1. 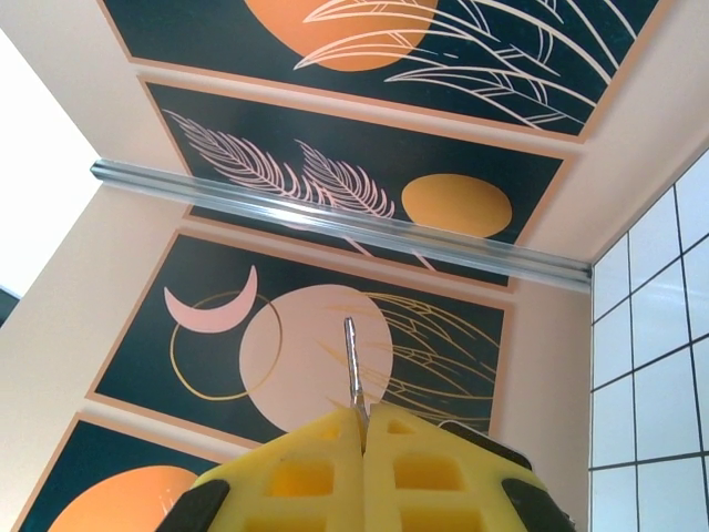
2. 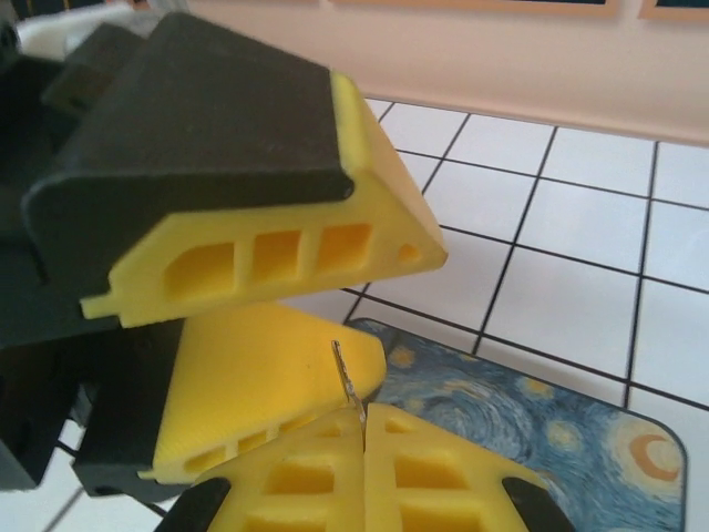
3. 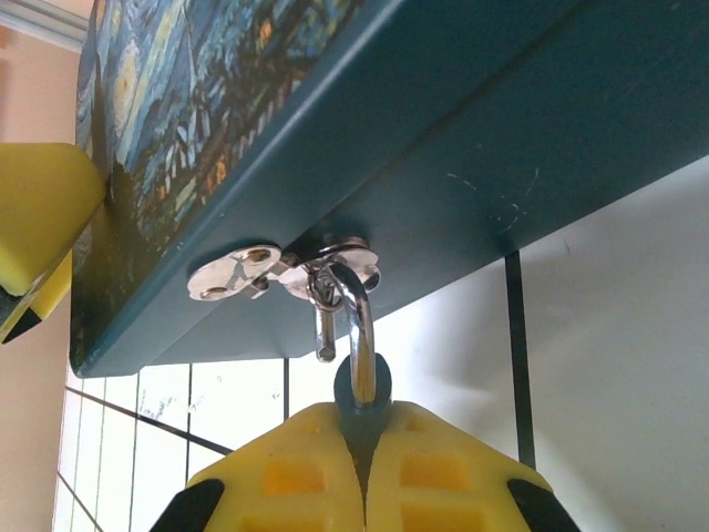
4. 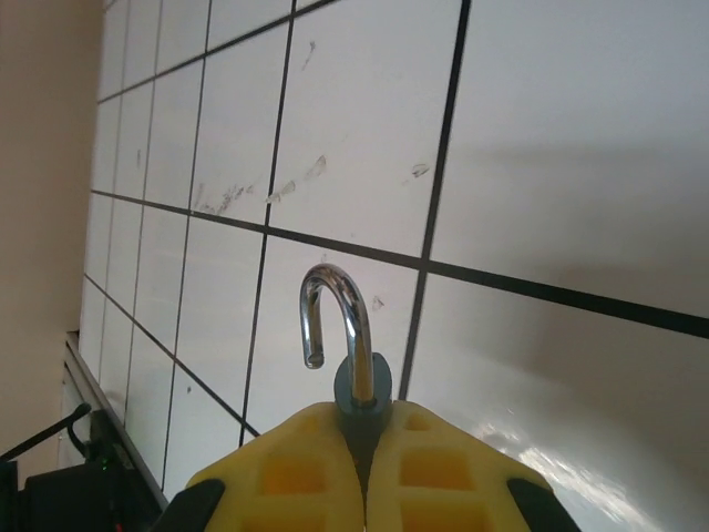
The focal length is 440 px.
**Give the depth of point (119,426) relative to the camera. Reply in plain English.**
The distance from the camera to point (119,426) comes out to 39.1 centimeters.

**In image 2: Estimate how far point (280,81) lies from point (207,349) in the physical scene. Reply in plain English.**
Point (280,81) lies at a distance from point (207,349) of about 7.3 centimeters.

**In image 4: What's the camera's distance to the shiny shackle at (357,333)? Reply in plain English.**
The range from the camera to the shiny shackle at (357,333) is 7.5 centimeters.

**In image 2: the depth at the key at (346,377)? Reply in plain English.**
The camera is separated from the key at (346,377) by 11.5 centimeters.

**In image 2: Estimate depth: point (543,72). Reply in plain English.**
The depth at point (543,72) is 49.4 centimeters.

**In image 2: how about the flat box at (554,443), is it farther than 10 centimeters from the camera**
yes

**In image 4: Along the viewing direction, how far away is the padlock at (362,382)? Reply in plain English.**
The distance from the camera to the padlock at (362,382) comes out to 7.7 centimeters.

